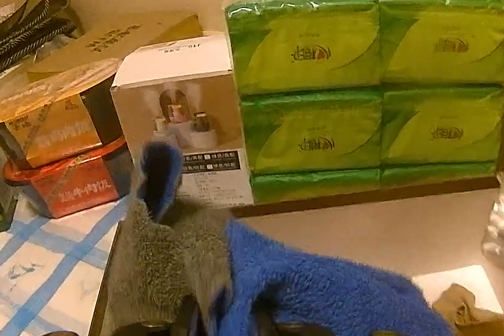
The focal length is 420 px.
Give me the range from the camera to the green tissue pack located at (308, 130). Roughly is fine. roughly 0.38m
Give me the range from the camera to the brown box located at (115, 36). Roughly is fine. roughly 0.94m
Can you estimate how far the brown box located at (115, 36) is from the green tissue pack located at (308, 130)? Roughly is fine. roughly 0.74m
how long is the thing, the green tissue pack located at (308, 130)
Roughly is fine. roughly 0.13m
